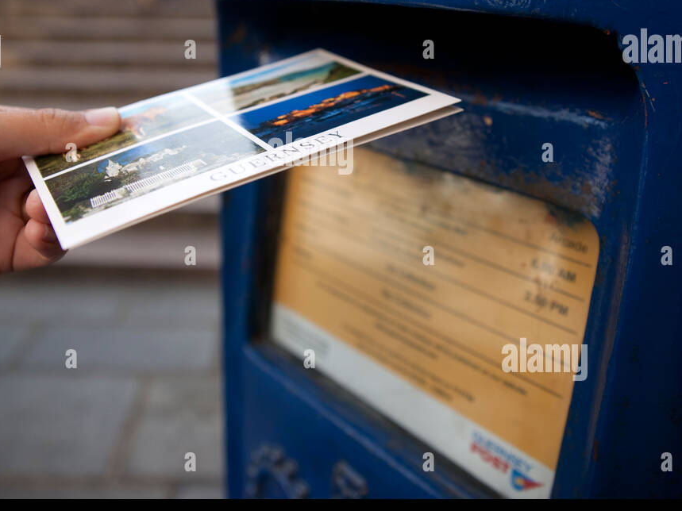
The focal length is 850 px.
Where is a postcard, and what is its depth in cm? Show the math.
Position in the image: (225, 138)
Endpoints: (39, 194), (454, 98)
Span in pixels = sqrt((454 - 39)^2 + (194 - 98)^2) = 426 px
True span ≈ 15.5 cm
Depth = focal length * true span / span in pixels = 850 * 15.5 / 426 = 30.9 cm
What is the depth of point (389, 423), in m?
0.361
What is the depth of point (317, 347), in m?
0.398
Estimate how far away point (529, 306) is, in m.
0.311
